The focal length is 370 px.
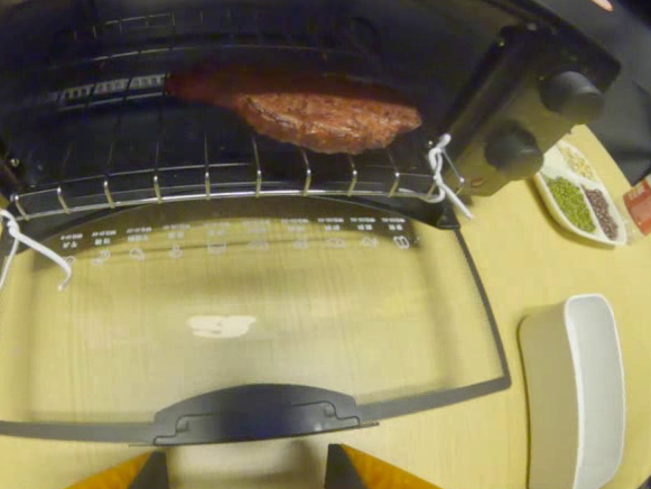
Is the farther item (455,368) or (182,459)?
(455,368)

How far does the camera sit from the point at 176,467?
5.11 inches

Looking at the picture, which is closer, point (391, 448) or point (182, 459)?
point (182, 459)

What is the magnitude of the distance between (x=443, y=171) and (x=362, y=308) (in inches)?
4.01

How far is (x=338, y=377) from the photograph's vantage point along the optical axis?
0.571 feet

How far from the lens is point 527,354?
0.687 feet

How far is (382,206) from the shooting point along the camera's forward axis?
206 mm

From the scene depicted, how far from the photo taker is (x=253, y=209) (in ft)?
0.717

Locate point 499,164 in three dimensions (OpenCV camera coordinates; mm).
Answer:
(108, -59, 198)

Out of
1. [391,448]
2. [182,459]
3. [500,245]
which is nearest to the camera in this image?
[182,459]

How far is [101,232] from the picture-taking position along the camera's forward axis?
18.6 centimetres

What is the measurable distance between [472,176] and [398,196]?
59 millimetres

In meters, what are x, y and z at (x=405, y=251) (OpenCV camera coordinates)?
(0.051, 0.004, 0.228)

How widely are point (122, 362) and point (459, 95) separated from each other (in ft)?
0.777

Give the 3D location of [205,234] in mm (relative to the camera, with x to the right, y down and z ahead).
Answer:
(-69, -7, 201)

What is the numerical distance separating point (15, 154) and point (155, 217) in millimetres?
97

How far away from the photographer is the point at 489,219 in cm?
27.4

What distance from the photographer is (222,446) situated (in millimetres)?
142

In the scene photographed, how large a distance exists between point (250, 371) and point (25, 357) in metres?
0.128

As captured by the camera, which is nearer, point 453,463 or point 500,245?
point 453,463

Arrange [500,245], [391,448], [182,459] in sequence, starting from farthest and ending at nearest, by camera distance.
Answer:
[500,245], [391,448], [182,459]

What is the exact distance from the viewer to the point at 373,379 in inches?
7.02

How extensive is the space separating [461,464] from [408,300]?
120 millimetres
